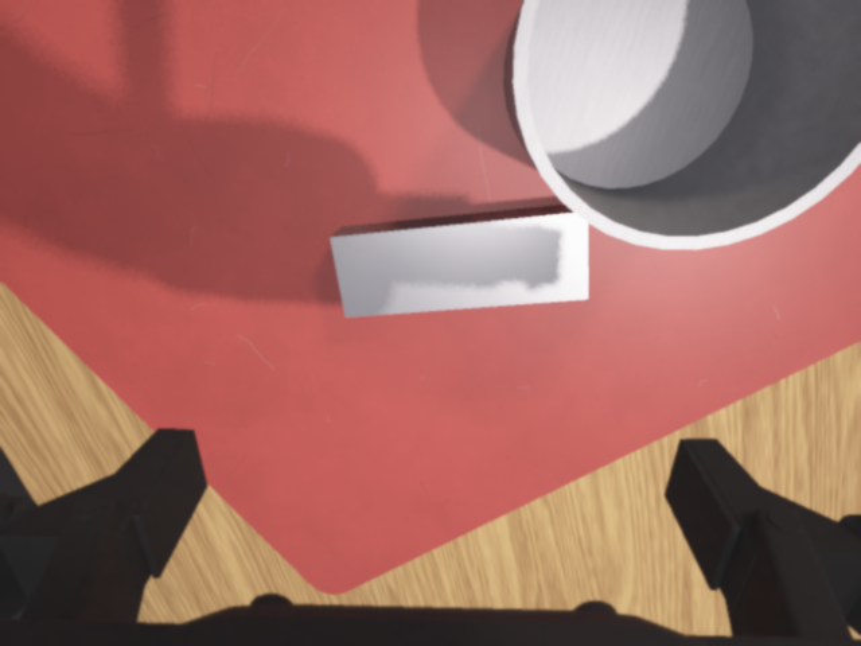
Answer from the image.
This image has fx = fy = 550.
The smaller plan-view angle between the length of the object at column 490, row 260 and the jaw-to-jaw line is 7°.
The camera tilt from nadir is 24°.
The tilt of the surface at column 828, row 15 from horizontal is 90°.
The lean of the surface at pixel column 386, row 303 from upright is 90°.
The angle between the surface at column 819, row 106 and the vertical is 0°.
